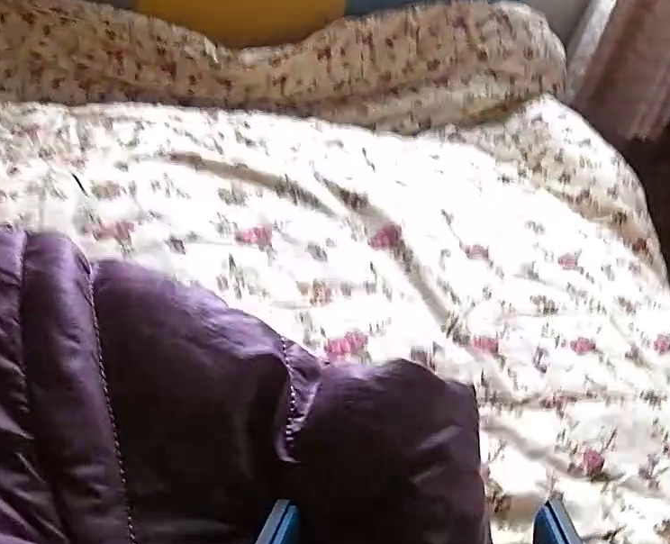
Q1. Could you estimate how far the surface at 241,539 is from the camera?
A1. 0.109m, roughly.

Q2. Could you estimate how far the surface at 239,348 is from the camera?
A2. 0.119m, roughly.

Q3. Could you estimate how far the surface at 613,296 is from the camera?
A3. 0.458m, roughly.

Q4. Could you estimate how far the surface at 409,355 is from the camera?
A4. 0.333m, roughly.

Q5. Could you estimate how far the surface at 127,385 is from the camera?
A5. 0.118m, roughly.

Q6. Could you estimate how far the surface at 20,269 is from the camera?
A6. 0.127m, roughly.

